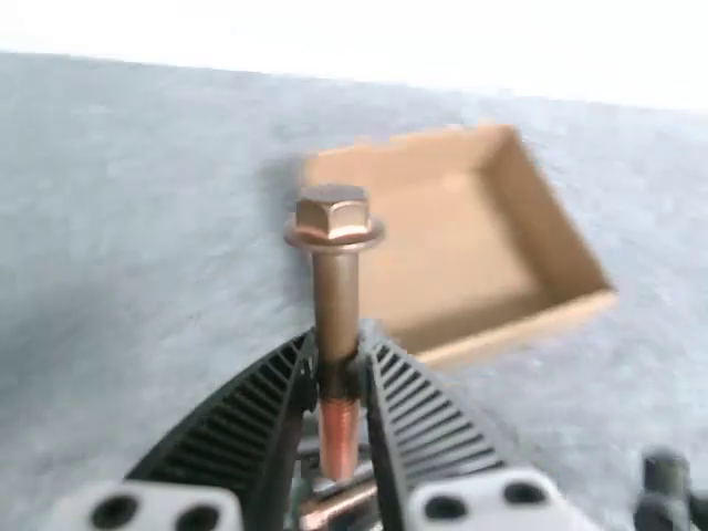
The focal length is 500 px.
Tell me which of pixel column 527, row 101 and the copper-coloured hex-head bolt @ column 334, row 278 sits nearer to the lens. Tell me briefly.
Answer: The copper-coloured hex-head bolt @ column 334, row 278, it seems.
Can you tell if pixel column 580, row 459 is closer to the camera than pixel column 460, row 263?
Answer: yes
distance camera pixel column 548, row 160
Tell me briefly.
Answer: About 41.6 centimeters.
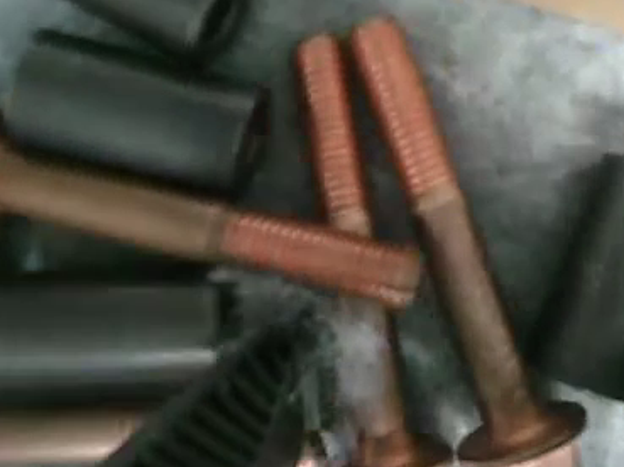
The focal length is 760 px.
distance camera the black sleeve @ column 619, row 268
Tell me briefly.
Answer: About 10.4 centimeters.
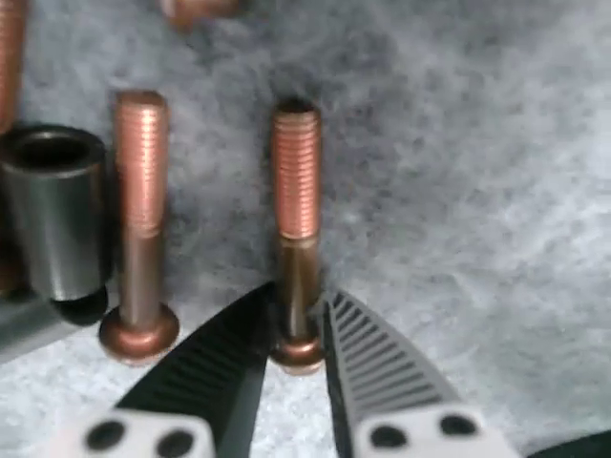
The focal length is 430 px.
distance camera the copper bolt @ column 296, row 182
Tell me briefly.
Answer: About 8.3 centimeters.
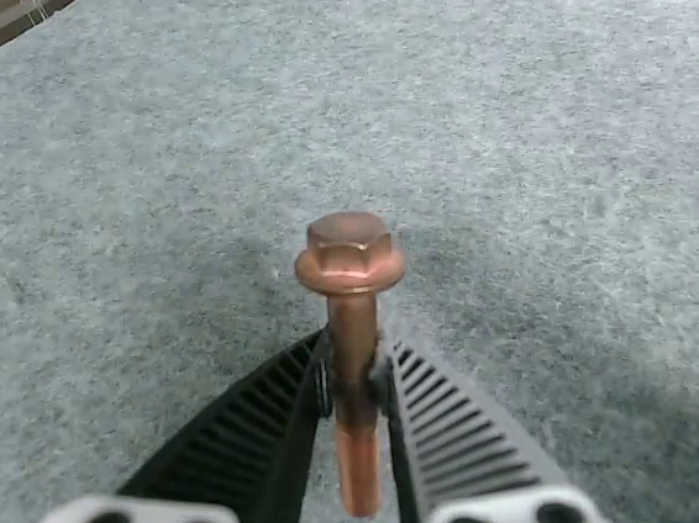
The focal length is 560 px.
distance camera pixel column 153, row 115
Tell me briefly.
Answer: About 33.0 centimeters.
